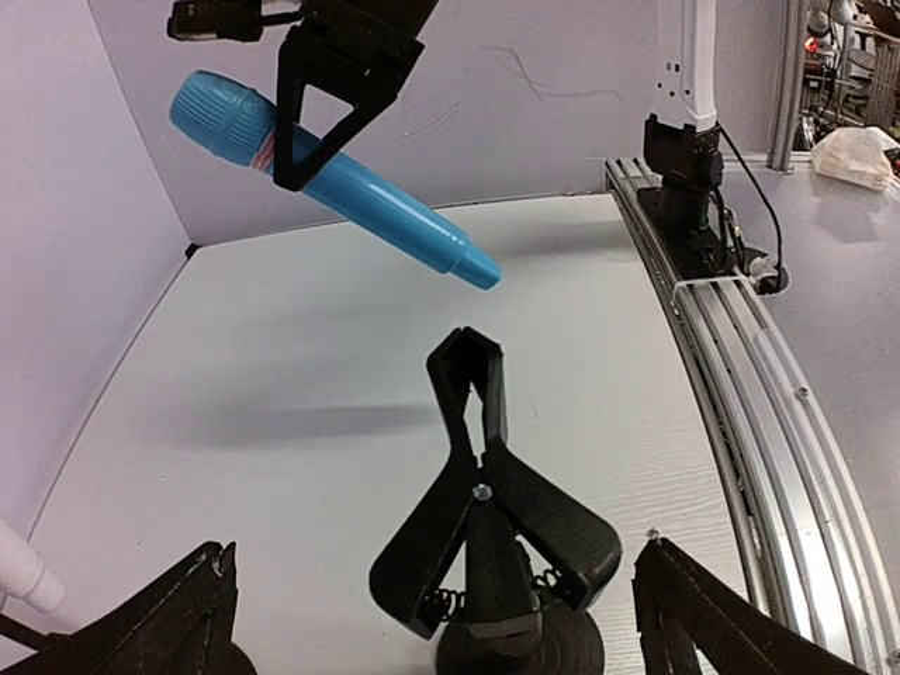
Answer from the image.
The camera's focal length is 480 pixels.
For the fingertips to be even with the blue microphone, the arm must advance 19.2 centimeters.
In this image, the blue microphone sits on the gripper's left.
